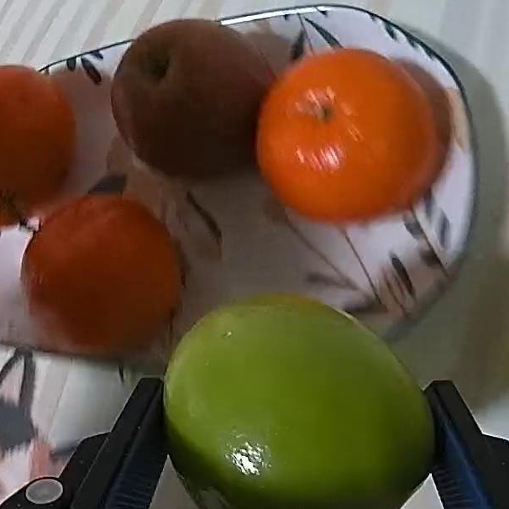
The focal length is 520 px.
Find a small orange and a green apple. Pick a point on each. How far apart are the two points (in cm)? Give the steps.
Small orange: pixel (347, 131), depth ~ 15.5 cm
Green apple: pixel (300, 430), depth ~ 8.4 cm
Difference in the image plane ~ 6.9 cm
Depth difference = 15.5 - 8.4 = 7.1 cm
Distance = sqrt(difference in the image plane**2 + depth difference**2) = sqrt(6.9**2 + 7.1**2) = 9.9 cm
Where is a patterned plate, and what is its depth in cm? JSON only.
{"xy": [244, 244], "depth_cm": 21.0}
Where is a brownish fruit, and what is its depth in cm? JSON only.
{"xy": [188, 86], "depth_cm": 17.0}
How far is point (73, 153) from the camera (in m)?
0.254
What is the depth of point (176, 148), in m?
0.183
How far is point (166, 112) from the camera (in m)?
0.173
